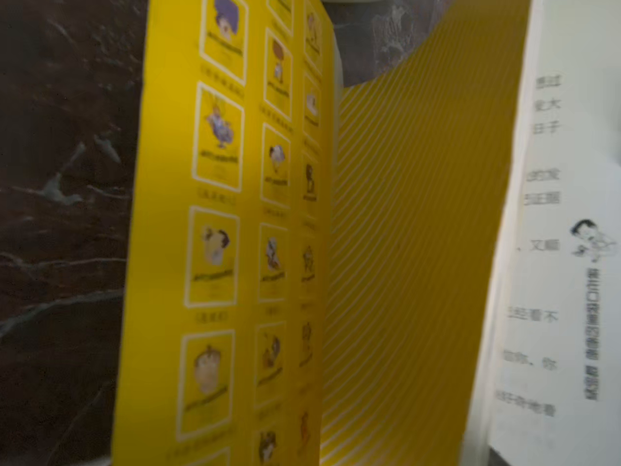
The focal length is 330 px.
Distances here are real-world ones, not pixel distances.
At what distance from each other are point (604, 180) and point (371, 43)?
0.18m

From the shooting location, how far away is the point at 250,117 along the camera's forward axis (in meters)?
0.09

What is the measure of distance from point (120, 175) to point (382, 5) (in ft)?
0.76

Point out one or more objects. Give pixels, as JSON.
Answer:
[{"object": "yellow cover", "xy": [396, 264]}]

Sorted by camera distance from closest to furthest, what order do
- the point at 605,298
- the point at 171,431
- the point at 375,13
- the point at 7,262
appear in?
the point at 171,431 < the point at 7,262 < the point at 605,298 < the point at 375,13

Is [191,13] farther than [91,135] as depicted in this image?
No

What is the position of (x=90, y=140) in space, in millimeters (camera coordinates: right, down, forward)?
(-76, -30, 115)

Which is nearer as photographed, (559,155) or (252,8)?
(252,8)

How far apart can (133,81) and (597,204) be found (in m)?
0.18

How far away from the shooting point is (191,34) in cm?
7.7

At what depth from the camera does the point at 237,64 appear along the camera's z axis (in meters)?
0.09

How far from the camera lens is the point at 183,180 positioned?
7.2 cm

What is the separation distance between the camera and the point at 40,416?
102 millimetres

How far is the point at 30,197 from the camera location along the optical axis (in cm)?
10.2

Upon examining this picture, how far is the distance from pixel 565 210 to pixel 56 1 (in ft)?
0.62

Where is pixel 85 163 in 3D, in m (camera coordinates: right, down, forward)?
(-0.077, -0.022, 0.113)

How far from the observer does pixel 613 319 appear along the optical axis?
11.7cm

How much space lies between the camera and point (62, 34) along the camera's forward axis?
11.0 cm
